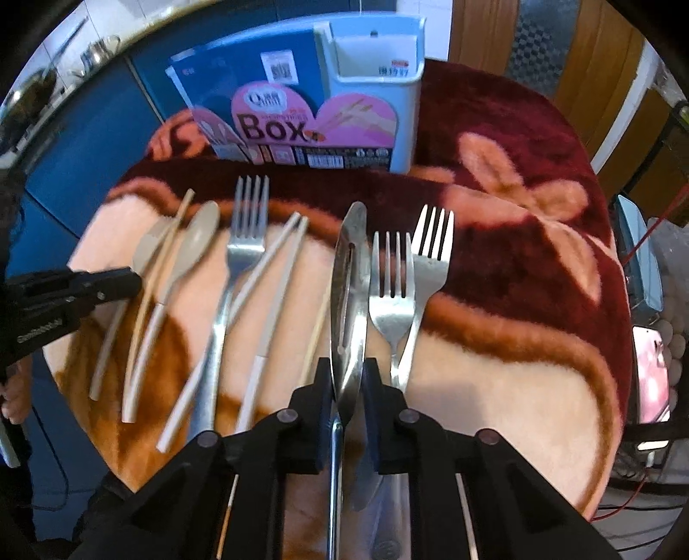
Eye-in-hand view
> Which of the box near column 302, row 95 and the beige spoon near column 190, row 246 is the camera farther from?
the beige spoon
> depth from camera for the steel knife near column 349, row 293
approx. 5.0 inches
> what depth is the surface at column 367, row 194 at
approx. 6.5 inches
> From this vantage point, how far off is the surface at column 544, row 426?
approx. 4.0 inches
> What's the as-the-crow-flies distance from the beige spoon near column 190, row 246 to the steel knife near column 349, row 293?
approx. 4.8 inches
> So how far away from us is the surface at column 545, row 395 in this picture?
approx. 4.3 inches
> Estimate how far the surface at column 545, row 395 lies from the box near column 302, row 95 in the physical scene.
approx. 8.8 inches
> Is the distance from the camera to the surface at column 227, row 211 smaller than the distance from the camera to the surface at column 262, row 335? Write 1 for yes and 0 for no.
0
